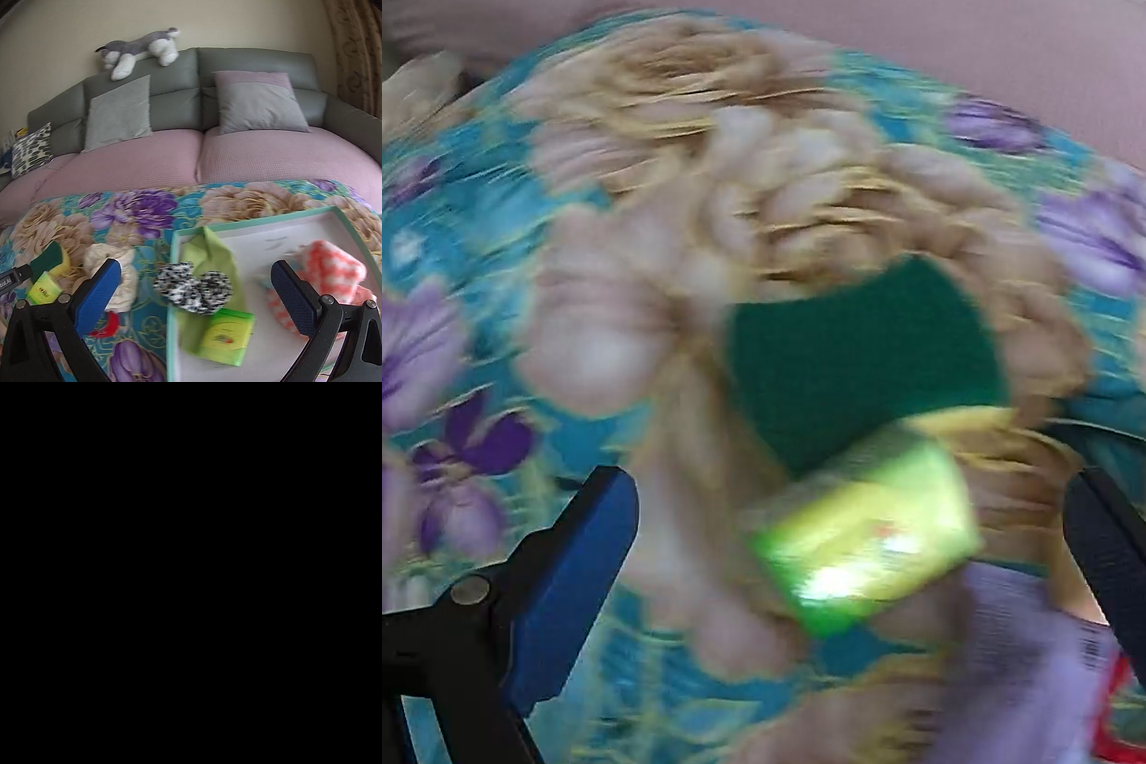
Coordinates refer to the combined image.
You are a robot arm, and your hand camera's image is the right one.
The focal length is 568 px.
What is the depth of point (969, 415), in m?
0.200
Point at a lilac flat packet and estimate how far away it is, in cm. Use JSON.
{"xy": [997, 699], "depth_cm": 13.4}
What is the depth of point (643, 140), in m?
0.301
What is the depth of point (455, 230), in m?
0.252
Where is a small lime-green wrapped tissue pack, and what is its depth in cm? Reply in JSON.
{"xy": [868, 551], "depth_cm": 16.1}
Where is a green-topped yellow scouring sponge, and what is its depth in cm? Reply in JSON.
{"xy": [868, 367], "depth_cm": 19.9}
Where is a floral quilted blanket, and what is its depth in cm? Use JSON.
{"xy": [388, 330], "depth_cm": 21.4}
